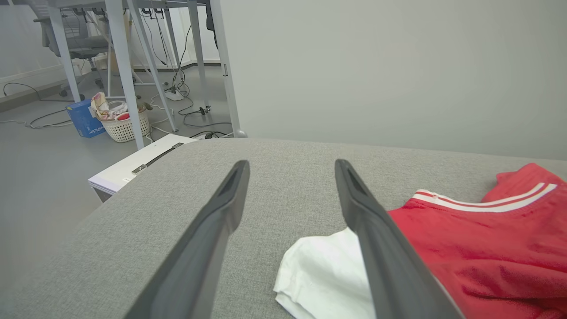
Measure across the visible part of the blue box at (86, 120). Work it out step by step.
Physical size ~ 20.3 cm
Edge pixels: (77, 102), (93, 135)
Size in the image = sqrt((93 - 77)**2 + (135 - 102)**2) = 37 px
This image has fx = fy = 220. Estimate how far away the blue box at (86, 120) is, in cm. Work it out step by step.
Depth = focal length * physical size / size in the image = 220 * 20.3 / 37 = 120.7 cm
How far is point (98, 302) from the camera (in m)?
0.183
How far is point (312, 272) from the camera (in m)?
0.191
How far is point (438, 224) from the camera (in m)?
0.216
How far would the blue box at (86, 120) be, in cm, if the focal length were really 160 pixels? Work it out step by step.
Depth = focal length * physical size / size in the image = 160 * 20.3 / 37 = 87.8 cm
